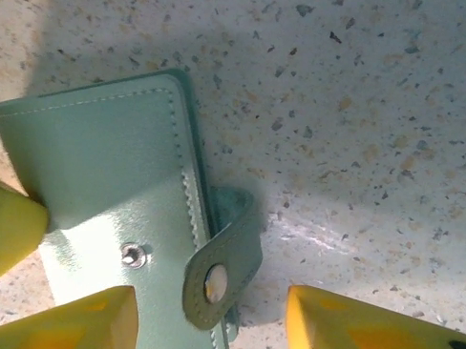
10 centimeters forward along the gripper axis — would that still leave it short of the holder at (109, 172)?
no
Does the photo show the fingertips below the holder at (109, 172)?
Yes.
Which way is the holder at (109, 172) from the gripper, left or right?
For the holder at (109, 172), it's left.
